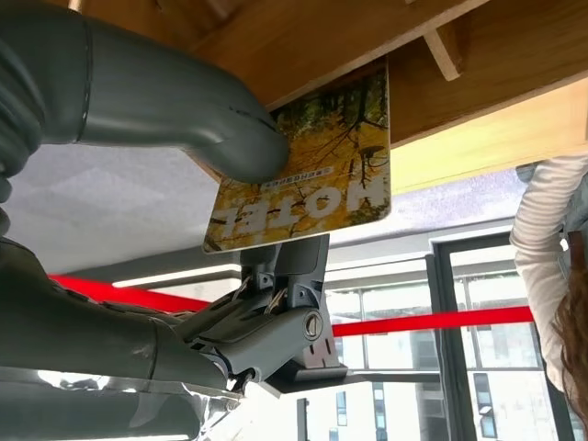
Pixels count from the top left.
Q: What is the depth value of the spot at pixel column 399, row 241?
A: Around 3.5 m.
Q: How do the spot at pixel column 79, row 164 and the spot at pixel column 420, row 242 compare, which is closer to the camera?
A: It's the spot at pixel column 79, row 164.
Q: The spot at pixel column 116, row 184 or the spot at pixel column 550, row 75: which one is nearer the camera?
A: It's the spot at pixel column 550, row 75.
Q: Find the distance between the spot at pixel column 533, row 126 and the camera.
A: The spot at pixel column 533, row 126 sits about 0.4 m away.
Q: The spot at pixel column 379, row 257 — depth?
A: 3.5 m from the camera.
Q: Determine the distance from the spot at pixel column 420, row 242 to the spot at pixel column 79, row 164.
A: About 2.6 m apart.
